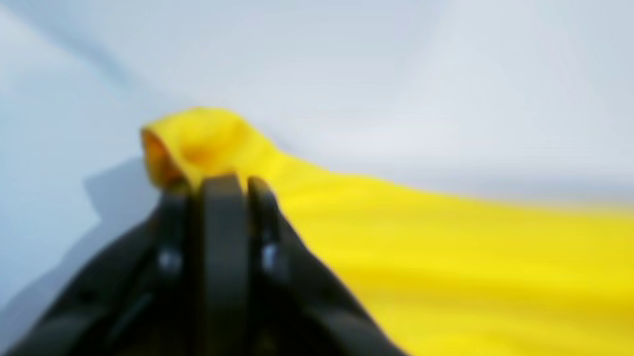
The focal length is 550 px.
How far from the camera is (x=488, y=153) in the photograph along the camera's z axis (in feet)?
0.550

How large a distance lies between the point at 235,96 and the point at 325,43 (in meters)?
0.030

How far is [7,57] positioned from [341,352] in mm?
125

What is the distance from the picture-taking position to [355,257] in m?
0.142

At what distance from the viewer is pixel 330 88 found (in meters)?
0.160

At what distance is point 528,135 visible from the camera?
0.564 ft

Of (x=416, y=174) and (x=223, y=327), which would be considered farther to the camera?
(x=416, y=174)

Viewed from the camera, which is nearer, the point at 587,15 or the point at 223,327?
the point at 223,327

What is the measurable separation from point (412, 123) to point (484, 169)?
2.4 cm

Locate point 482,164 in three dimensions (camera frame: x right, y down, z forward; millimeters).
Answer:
(45, -3, 166)

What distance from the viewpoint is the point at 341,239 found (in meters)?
0.142

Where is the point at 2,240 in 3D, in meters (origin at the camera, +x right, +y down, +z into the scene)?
(-0.082, 0.016, 0.131)

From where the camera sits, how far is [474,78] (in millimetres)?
171

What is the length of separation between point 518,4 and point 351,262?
0.309 ft

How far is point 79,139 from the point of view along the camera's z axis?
141 mm

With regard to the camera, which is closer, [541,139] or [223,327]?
[223,327]

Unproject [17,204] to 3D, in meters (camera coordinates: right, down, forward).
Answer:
(-0.079, 0.007, 0.134)

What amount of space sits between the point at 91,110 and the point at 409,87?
0.089 m

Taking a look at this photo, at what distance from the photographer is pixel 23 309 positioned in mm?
129

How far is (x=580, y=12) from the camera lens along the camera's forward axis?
0.600ft

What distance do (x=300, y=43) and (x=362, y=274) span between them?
0.067 meters
